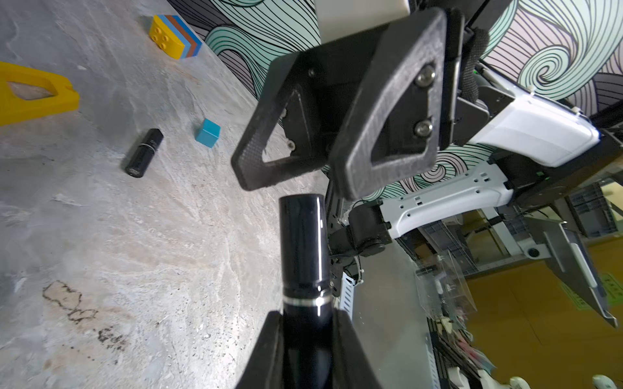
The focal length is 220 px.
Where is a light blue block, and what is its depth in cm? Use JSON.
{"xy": [208, 134], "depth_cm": 38.1}
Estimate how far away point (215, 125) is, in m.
0.395
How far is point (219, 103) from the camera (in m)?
0.479
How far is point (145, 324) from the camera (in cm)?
22.9
